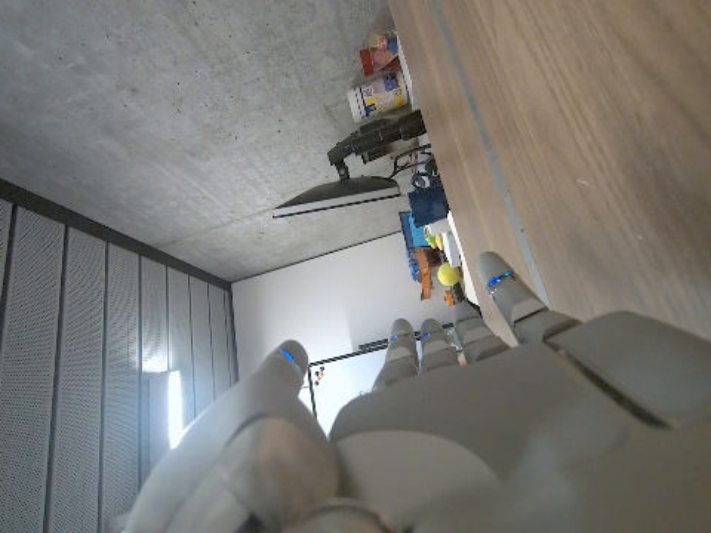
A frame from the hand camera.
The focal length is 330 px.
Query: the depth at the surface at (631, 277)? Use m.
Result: 0.148
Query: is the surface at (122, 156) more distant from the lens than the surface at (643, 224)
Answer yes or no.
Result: Yes.
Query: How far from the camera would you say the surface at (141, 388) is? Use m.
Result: 1.647
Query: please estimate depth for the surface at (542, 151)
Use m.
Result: 0.203
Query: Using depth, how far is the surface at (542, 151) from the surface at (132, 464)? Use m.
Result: 1.972
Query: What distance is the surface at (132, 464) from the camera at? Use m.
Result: 1.496
